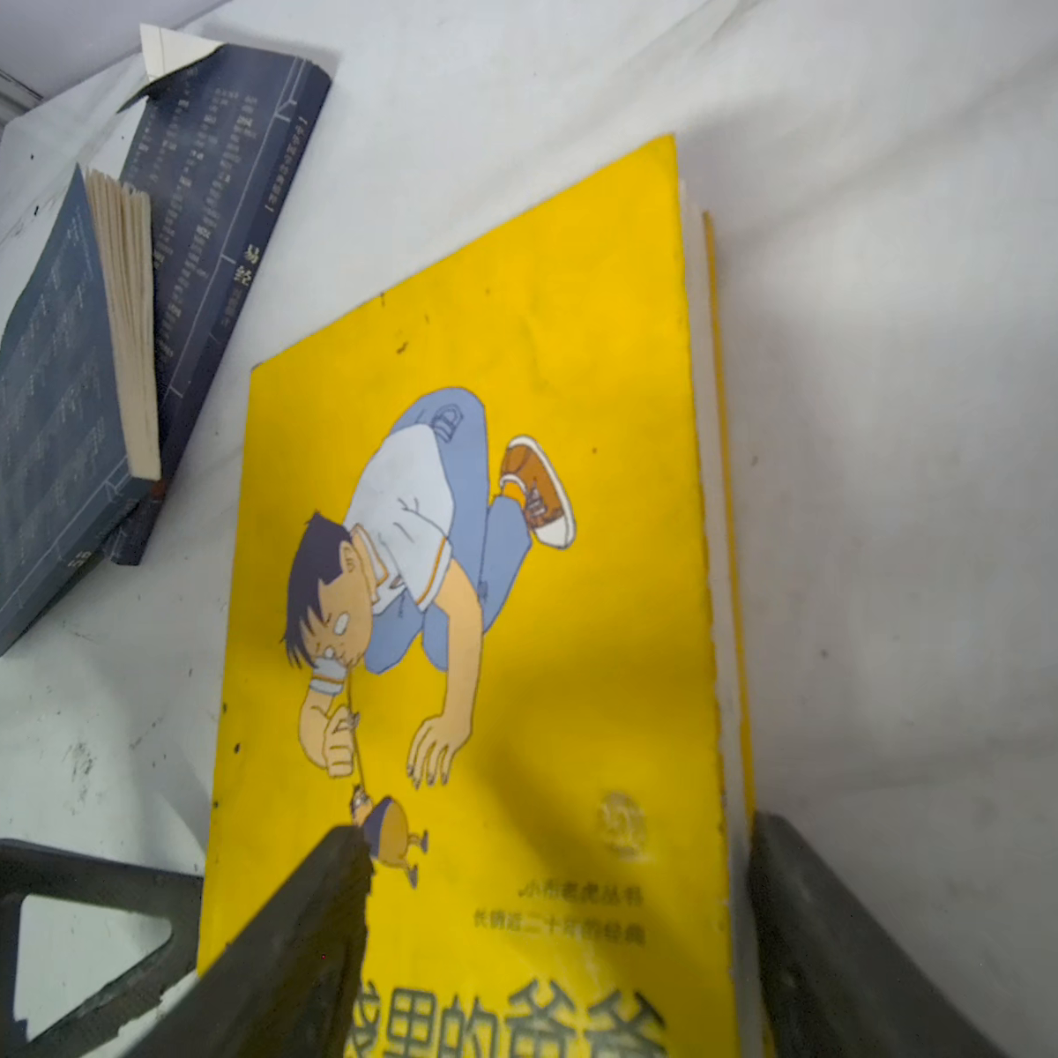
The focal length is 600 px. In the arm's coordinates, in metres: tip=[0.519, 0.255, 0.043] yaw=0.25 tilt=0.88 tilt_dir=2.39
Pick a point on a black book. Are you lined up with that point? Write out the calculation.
Black book: at (229, 112)
Spot straight below the gripper: (569, 842)
Gap right in the picture ≈ -0.144 m
Gap up in the picture ≈ 0.219 m
Picture right, in the arm's axes = (cos(yaw), sin(yaw)) = (cos(0.25), sin(0.25)) = (0.969, 0.247)
Picture up, in the arm's axes = (-sin(yaw), cos(yaw)) = (-0.247, 0.969)
Move = gap right · picture right + gap up · picture up = -0.144 · (0.969, 0.247) + 0.219 · (-0.247, 0.969) = (-0.194, 0.177) m
New position = tip + move = (0.519, 0.255) + (-0.194, 0.177) = (0.325, 0.432) m
Length of the move = √((-0.194)² + 0.177²) = 0.263 m
Lined up (within 0.02 m)? 0.263 ≥ 0.02, so no
